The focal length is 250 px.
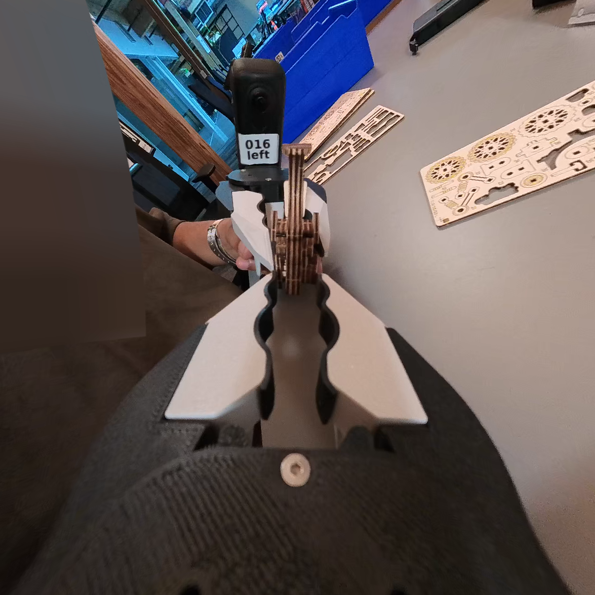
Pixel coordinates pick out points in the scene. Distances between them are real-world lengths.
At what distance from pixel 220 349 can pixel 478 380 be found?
15.0 cm

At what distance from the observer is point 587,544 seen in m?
0.099

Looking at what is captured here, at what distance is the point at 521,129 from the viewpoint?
8.47 inches

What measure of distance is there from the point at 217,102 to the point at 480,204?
270.1 centimetres

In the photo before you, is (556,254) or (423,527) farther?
(556,254)

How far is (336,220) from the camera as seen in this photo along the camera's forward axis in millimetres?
317

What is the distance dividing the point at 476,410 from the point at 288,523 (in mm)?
144

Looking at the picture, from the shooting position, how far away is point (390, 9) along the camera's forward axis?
62.6 centimetres

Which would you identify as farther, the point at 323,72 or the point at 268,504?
the point at 323,72

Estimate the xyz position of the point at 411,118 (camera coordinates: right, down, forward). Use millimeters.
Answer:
(151, -236, 329)

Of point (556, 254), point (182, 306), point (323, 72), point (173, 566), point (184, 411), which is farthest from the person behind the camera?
point (323, 72)

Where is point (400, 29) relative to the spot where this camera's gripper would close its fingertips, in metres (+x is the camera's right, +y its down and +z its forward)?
(0.214, -0.541, 0.365)

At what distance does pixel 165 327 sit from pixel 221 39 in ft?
22.184

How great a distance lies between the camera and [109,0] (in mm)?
4065

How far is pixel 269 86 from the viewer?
206mm

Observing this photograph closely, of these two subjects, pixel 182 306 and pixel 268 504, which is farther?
pixel 182 306

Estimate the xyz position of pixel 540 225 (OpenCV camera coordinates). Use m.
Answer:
(0.165, -0.049, 0.169)

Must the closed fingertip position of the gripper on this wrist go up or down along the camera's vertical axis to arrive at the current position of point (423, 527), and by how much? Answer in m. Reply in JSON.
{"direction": "down", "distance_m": 0.054}

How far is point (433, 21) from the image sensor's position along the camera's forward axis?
1.296ft

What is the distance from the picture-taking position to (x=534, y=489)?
4.50 inches

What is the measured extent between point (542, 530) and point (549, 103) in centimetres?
30.2

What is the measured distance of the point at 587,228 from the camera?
6.00 inches

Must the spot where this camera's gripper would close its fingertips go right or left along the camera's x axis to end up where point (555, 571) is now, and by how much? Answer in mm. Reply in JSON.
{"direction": "right", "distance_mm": 43}

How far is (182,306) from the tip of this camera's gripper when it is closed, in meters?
0.189

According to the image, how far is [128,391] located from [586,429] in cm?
27.2

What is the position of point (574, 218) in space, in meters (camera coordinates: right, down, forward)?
(0.177, -0.050, 0.159)

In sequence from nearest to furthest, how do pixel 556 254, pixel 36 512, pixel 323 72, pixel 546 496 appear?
1. pixel 546 496
2. pixel 36 512
3. pixel 556 254
4. pixel 323 72
